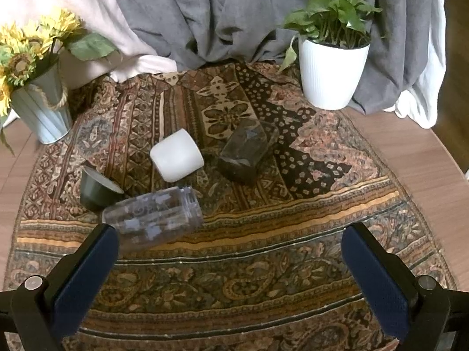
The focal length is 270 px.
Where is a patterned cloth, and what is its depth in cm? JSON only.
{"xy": [243, 314], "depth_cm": 27.0}
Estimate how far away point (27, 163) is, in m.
0.475
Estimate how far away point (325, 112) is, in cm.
52.5
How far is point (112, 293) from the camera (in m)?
0.289
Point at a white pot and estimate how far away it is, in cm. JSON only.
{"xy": [331, 72], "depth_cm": 45.4}
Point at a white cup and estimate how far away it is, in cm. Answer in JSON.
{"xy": [175, 157], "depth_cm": 39.1}
